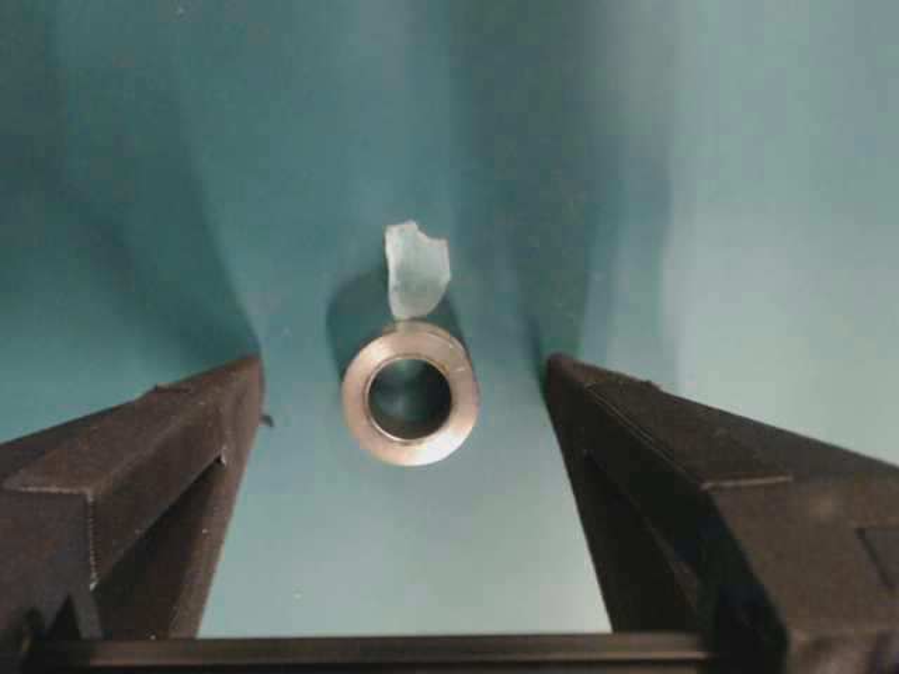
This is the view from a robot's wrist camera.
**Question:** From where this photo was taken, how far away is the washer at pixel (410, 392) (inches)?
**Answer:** Somewhere near 6.8 inches.

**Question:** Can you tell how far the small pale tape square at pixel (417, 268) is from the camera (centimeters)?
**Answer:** About 16.8 centimeters.

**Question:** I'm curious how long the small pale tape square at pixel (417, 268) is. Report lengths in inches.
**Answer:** 0.7 inches or so.

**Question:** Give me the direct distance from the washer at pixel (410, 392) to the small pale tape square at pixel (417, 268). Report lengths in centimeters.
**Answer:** ~2.4 centimeters

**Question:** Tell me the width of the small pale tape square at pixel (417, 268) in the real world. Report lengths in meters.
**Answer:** Close to 0.012 meters.

